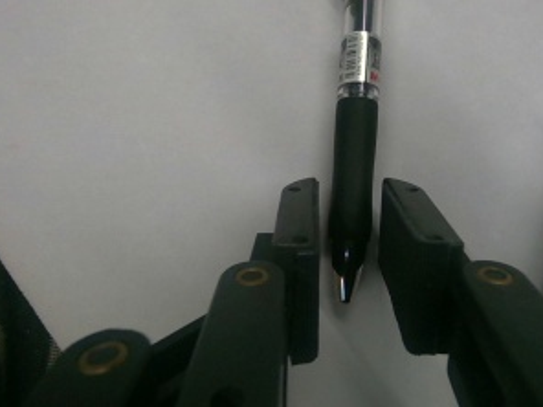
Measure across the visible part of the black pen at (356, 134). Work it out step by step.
Physical span ≈ 1.0 cm
Endpoints: (336, 133), (374, 135)
Span in pixels = √((374 - 336)² + (135 - 133)²) = 38 px
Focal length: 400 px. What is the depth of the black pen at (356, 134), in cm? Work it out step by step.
Distance = focal length × physical span / span in pixels = 400 × 1.0 / 38 = 10.5 cm
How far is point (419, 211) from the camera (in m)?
0.08
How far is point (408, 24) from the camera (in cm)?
12.4
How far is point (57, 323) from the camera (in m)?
0.10
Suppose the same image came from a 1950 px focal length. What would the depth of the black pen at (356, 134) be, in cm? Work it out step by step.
Distance = focal length × physical span / span in pixels = 1950 × 1.0 / 38 = 51.3 cm
